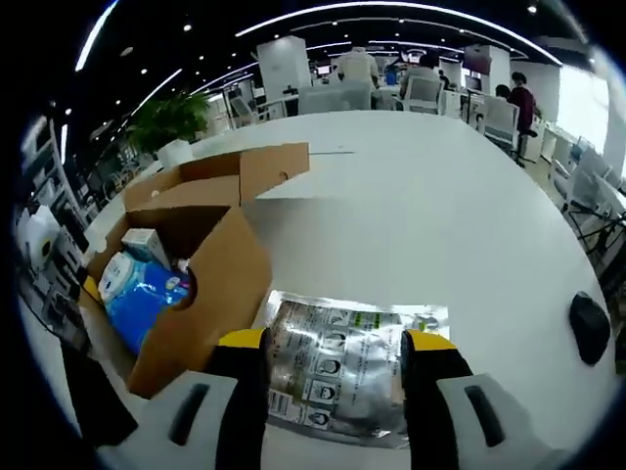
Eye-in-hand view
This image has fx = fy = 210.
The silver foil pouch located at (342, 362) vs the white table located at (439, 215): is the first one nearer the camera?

Yes.

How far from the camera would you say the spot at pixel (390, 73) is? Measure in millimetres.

Roughly 3093 millimetres.

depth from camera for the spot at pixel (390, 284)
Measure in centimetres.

Roughly 18.3 centimetres.

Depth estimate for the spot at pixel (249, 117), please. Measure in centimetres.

Roughly 223.6 centimetres.

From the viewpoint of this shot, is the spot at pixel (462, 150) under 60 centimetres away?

Yes.

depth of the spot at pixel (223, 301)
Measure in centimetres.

Roughly 13.1 centimetres.

